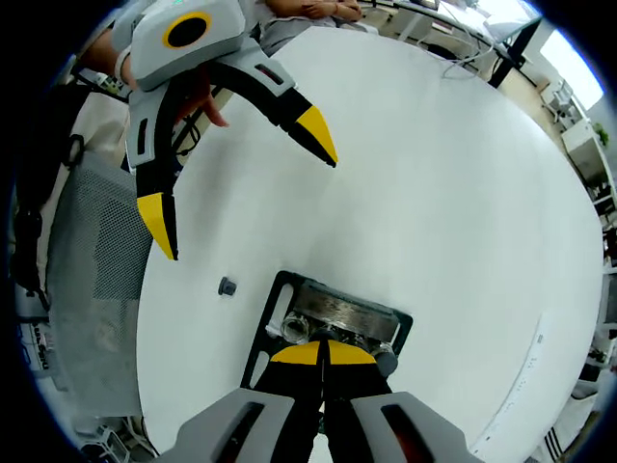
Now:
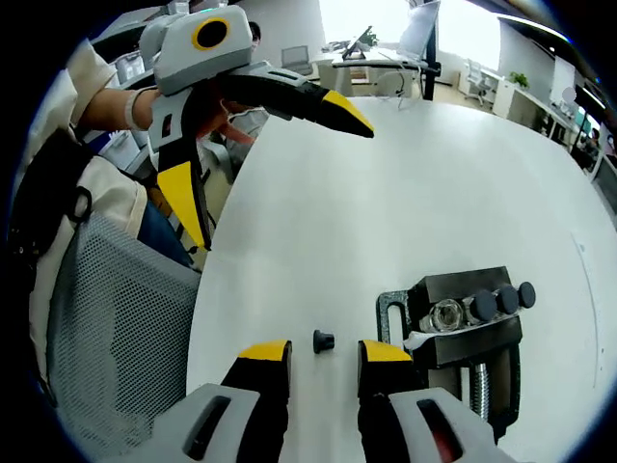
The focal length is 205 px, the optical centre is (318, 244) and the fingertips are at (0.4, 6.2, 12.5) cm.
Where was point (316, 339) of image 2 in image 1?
[222, 284]
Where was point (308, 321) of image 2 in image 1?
[224, 266]
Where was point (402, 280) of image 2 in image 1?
[307, 266]
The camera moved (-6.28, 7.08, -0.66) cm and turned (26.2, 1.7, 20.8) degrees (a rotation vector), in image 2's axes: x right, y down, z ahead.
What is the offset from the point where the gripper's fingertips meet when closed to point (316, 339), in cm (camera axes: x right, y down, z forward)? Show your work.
Same point in image 1: (222, 284)
Lens distortion: small
Without the rotation = (222, 284) rotated by (-26.2, -1.7, -20.8) degrees = (233, 447)
Parallax in y = 447 - 339 = 108 px
Pixels from centre = 447 - 244 = 203 px
Depth = (focal length * move down - pixels from centre * move ahead) / parallax = (205 * 7.08 - 203 * (-0.66)) / 108 = (1451.4 - (-133.98)) / 108 = 1585.38 / 108 = 14.7 cm
Right of the camera ~ -0.1 cm
Down from the camera ~ 7.5 cm
From the fingertips = (right, down, depth) - fingertips = (-0.1, 7.5, 14.7) - (0.4, 6.2, 12.5) = (-0.5, 1.3, 2.2) cm
Between the fingers? no
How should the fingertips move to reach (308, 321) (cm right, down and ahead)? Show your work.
Same point in image 1: (224, 266)
Lens distortion: small
Without the rotation = (224, 266) rotated by (-26.2, -1.7, -20.8) degrees = (231, 418)
Parallax in y = 418 - 321 = 97 px
Pixels from centre = 418 - 244 = 174 px
Depth = (focal length * move down - pixels from centre * move ahead) / parallax = (205 * 7.08 - 174 * (-0.66)) / 97 = (1451.4 - (-114.84)) / 97 = 1566.24 / 97 = 16.1 cm
Right of the camera ~ -0.8 cm
Down from the camera ~ 6.4 cm
From the fingertips = (right, down, depth) - fingertips = (-0.8, 6.4, 16.1) - (0.4, 6.2, 12.5) = (-1.2, 0.2, 3.6) cm
Between the fingers? no
